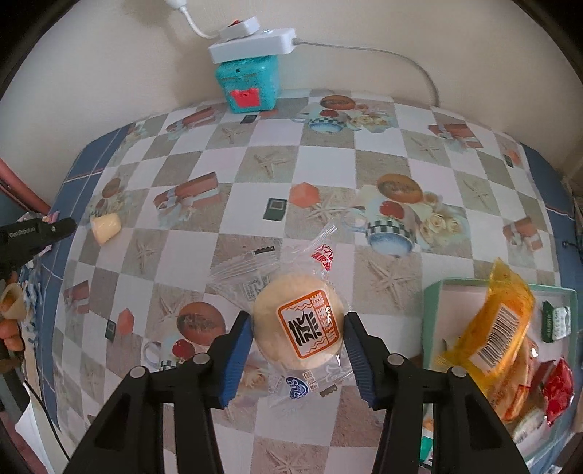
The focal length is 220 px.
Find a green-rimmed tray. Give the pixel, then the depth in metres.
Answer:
(433, 291), 0.154 metres

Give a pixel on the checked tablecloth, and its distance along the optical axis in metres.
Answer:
(255, 204), 0.223 metres

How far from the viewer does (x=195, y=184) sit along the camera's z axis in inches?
9.56

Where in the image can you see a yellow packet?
(499,321)

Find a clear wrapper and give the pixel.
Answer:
[298, 324]

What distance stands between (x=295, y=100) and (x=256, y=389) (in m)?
0.377

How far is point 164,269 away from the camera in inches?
8.20

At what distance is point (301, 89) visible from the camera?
0.972 ft

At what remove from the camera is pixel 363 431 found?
14.1cm

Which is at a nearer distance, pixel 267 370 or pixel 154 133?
pixel 267 370

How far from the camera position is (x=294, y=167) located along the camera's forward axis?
0.235 m

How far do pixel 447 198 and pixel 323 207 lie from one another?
148 mm

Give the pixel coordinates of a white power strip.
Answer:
(251, 47)

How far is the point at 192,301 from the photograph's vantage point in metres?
0.195

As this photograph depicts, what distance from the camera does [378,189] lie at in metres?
0.217

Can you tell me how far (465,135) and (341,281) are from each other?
315 mm

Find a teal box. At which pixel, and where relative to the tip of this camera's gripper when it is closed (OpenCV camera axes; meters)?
[251,85], offset (-0.060, -0.267, 0.104)

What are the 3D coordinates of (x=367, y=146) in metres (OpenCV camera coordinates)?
(0.087, -0.134, 0.239)

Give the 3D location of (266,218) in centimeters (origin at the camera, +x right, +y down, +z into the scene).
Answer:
(-2.9, -3.8, 21.6)

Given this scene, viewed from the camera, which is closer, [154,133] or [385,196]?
[385,196]

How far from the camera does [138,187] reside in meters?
0.258

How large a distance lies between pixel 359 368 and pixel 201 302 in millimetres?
159

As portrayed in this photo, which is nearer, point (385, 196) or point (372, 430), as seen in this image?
point (372, 430)
